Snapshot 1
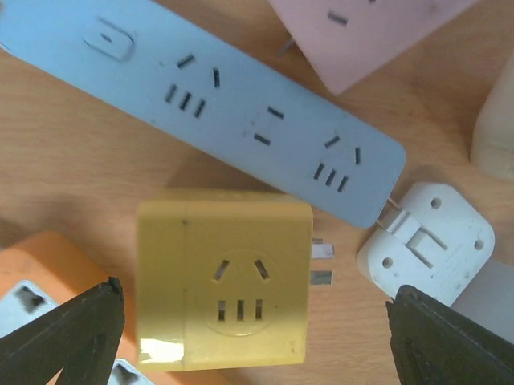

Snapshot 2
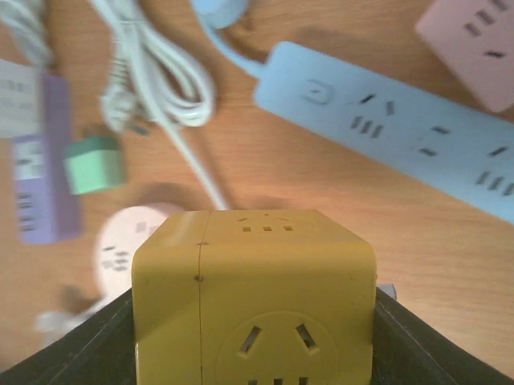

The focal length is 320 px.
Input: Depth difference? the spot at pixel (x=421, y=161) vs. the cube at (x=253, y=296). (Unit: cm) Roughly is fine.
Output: 10
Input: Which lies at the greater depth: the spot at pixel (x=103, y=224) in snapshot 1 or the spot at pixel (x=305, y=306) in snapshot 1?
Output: spot at pixel (x=103, y=224) in snapshot 1
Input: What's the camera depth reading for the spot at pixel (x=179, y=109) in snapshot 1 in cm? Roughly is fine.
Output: 13
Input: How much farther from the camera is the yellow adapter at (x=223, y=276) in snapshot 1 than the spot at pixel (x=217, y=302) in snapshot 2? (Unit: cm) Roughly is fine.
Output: 3
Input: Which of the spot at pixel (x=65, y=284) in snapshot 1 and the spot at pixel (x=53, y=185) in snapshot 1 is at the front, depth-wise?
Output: spot at pixel (x=65, y=284) in snapshot 1
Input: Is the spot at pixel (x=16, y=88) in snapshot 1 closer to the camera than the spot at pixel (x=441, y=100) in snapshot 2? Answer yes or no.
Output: yes
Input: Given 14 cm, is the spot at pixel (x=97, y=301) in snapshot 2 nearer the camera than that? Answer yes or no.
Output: no
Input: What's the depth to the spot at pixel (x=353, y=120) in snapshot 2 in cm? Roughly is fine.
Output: 18
